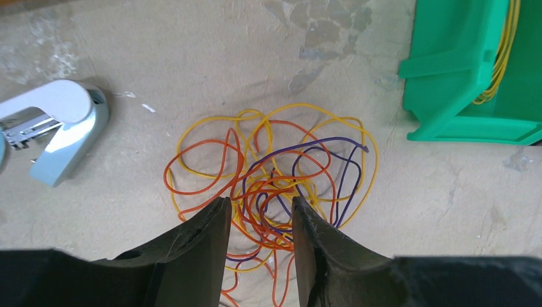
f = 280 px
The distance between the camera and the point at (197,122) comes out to 20 centimetres.
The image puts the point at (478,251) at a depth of 29 centimetres.
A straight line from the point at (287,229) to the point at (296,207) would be 12 centimetres long.
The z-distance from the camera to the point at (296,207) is 12 centimetres.
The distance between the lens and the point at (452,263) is 3 centimetres.
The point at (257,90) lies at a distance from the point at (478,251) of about 29 centimetres.
